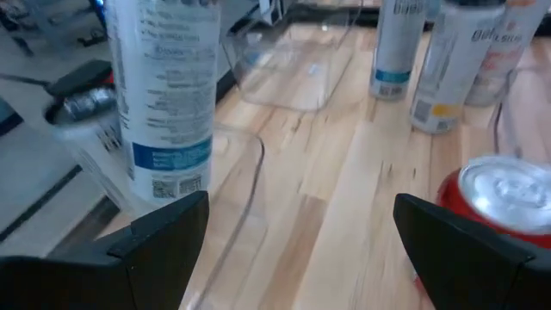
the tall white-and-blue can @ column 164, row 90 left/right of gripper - left
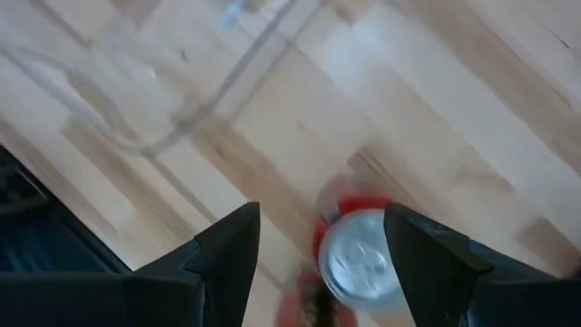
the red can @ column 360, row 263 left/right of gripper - right
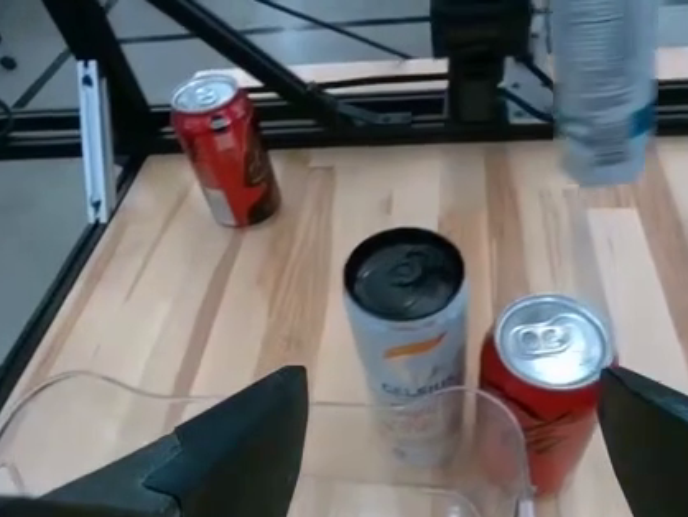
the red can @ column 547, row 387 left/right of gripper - right
